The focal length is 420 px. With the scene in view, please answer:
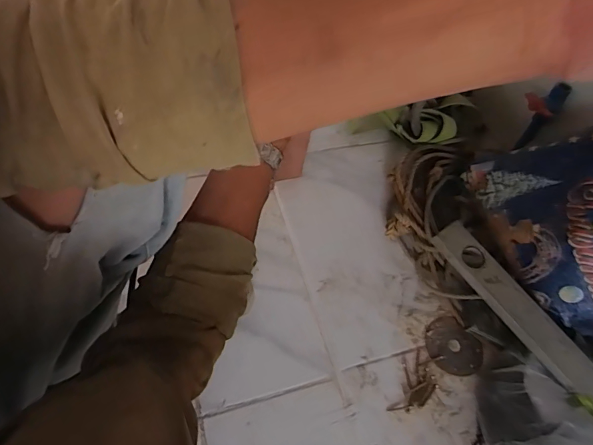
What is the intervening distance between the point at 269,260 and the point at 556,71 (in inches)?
22.31

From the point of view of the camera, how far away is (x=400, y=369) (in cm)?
60.0

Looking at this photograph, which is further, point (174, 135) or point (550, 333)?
point (550, 333)

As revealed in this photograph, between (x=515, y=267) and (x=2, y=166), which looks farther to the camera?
(x=515, y=267)

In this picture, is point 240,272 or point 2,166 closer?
point 2,166

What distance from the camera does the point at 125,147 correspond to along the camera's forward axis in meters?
0.189

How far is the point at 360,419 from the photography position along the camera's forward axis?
56.4 cm

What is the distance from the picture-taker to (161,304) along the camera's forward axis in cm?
34.2

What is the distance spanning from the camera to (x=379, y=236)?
28.36 inches

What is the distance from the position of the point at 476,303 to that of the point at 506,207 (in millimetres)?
154

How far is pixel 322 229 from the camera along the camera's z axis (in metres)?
0.721

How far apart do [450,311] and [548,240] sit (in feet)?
0.574

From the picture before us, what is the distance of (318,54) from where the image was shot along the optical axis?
163 mm

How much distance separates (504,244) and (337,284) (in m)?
0.265

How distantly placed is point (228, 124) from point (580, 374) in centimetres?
60.9

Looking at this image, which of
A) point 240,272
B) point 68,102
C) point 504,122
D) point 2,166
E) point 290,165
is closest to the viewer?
point 68,102

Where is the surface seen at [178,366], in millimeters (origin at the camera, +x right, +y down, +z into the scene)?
(-91, 112, 326)

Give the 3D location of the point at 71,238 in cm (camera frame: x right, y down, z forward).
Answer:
(-15.2, 1.1, 28.4)

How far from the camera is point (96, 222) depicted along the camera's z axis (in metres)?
0.287

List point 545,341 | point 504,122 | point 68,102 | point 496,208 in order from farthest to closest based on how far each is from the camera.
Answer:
point 504,122
point 496,208
point 545,341
point 68,102

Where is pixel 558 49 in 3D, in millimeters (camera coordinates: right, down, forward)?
(92, -61, 147)

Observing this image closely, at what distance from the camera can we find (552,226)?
57.8 cm

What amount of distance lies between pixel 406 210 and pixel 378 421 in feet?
1.087
